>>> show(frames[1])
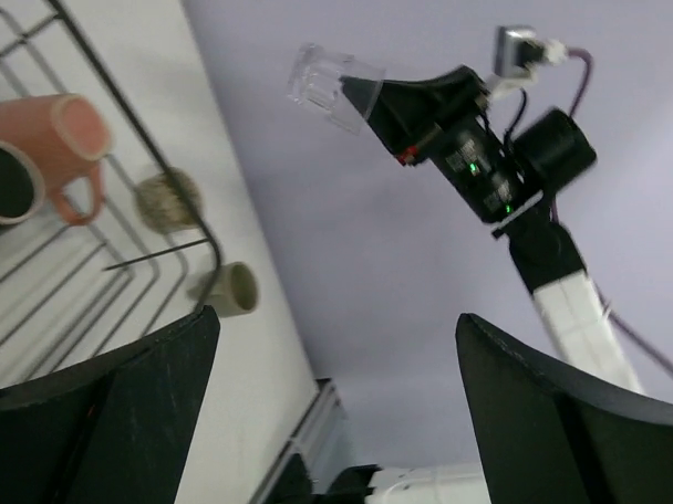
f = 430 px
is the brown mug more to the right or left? Left.
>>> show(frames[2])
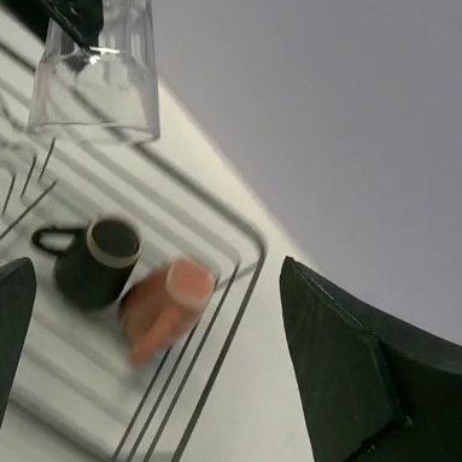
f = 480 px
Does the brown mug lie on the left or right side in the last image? Left.
